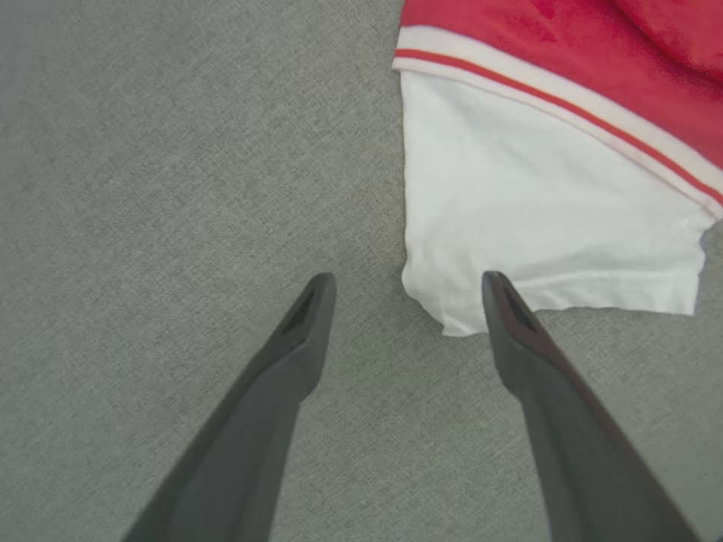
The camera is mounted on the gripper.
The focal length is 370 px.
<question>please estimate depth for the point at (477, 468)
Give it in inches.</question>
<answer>6.6in</answer>
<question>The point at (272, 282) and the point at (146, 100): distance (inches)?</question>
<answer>3.8in</answer>
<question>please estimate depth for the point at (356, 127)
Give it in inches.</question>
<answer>6.0in</answer>
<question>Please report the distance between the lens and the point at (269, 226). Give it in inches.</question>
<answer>6.3in</answer>
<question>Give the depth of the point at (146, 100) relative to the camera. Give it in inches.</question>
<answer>6.4in</answer>
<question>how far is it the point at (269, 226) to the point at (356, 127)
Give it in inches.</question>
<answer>2.2in</answer>
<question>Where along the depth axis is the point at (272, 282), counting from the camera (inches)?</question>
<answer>6.4in</answer>
